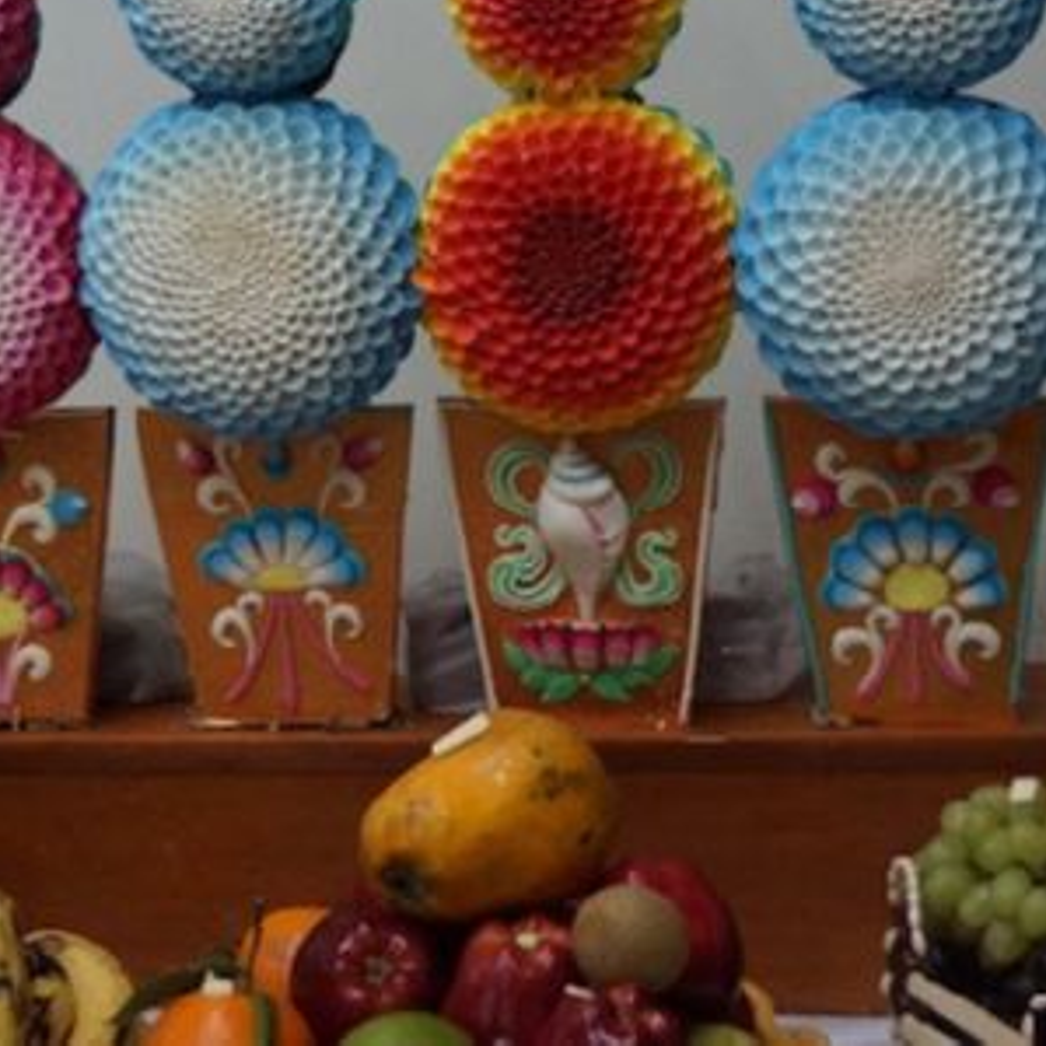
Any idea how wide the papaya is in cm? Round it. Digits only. 13
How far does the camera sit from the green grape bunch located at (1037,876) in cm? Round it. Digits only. 246
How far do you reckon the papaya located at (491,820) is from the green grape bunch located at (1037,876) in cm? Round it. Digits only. 37
